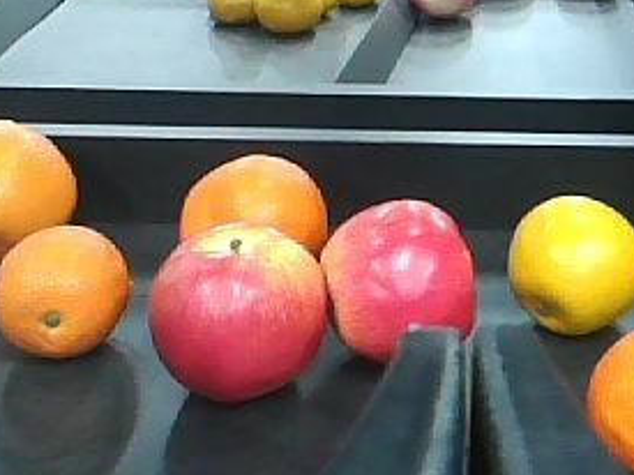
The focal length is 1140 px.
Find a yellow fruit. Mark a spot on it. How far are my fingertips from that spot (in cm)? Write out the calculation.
Where the fingertips would meet: at (466, 418), depth ~ 12.0 cm
Yellow fruit: at (575, 259), depth ~ 67.1 cm
Ahead = object depth - fingertip depth = 67.1 - 12.0 = 55.1 cm
Right of the fingertips ~ 6.4 cm
Down from the fingertips ~ 4.4 cm
Distance = sqrt(ahead**2 + right**2 + down**2) = sqrt(55.1**2 + 6.4**2 + 4.4**2) = 55.6 cm
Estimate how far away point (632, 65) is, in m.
1.212
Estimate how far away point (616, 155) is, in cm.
82.4
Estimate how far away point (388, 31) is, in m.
1.235
